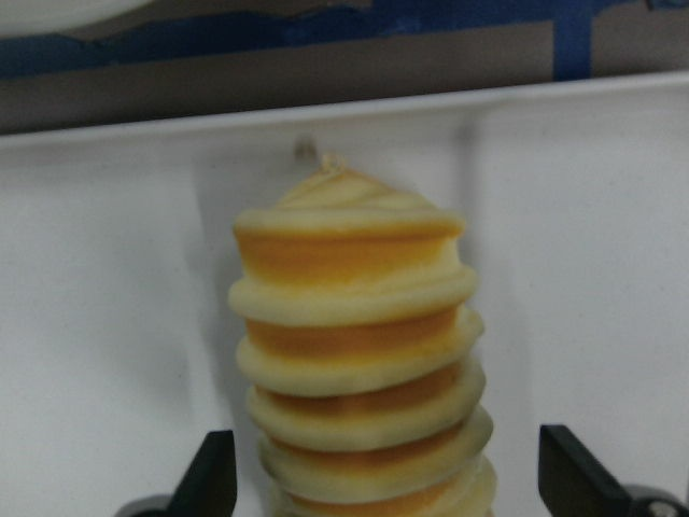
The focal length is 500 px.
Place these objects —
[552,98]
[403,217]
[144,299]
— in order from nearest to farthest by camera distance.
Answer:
[403,217]
[552,98]
[144,299]

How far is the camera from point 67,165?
0.473ft

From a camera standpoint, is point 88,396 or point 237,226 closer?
point 237,226

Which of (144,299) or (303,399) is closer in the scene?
(303,399)

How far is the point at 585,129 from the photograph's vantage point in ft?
0.452

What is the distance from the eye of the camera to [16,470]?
0.179m

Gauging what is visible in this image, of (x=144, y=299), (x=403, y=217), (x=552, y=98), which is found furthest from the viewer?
(x=144, y=299)

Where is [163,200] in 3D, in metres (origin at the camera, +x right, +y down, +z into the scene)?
(-0.054, -0.017, 0.147)

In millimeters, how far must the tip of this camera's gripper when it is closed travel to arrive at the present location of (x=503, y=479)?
50

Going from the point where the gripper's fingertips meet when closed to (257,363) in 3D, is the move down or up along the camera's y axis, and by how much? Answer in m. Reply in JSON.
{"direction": "up", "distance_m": 0.032}

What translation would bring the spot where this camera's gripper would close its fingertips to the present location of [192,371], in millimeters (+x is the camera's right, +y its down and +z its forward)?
(-63, -21, 5)

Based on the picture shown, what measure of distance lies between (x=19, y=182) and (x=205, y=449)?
94mm

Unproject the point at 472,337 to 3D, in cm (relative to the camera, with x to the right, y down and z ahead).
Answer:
(3.1, 2.0, 12.5)

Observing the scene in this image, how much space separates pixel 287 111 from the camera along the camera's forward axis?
0.134m

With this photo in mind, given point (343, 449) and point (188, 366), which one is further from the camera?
point (188, 366)

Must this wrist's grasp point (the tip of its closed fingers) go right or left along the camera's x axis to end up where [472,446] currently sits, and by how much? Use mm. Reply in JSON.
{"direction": "right", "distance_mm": 21}

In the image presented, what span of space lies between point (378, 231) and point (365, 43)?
2.23 inches

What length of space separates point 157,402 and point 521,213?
13.2 cm

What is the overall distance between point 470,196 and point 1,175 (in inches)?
5.38

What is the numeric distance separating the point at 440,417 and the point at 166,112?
0.110 meters

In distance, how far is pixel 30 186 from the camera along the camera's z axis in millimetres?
147

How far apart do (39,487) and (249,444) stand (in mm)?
81

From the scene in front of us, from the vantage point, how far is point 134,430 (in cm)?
17.3

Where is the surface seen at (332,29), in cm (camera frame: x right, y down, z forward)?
(-0.4, -6.1, 13.3)

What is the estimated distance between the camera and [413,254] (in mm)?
114

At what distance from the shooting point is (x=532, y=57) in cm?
13.4

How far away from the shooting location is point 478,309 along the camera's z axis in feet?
0.510
